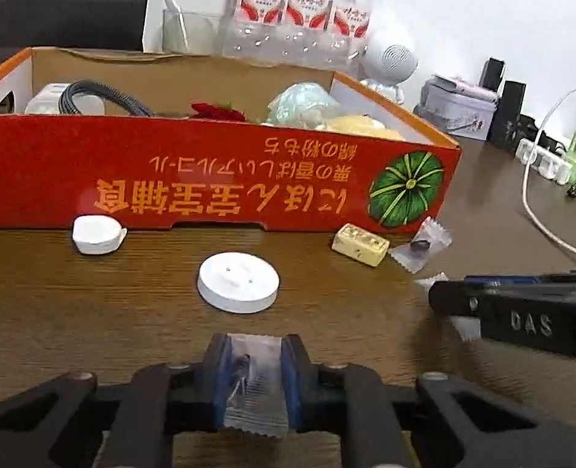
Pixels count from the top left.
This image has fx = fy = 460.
1. The point at (432,14) — depth, in centimeters?
62.7 centimetres or so.
2. What's the distance from my viewpoint to the point at (397,79), in centimeters?
About 60.5 centimetres.
3. If you measured straight from the point at (506,245) to the point at (397,79) with a ruler, what would you get, in centimeters?
They're about 34.3 centimetres apart.
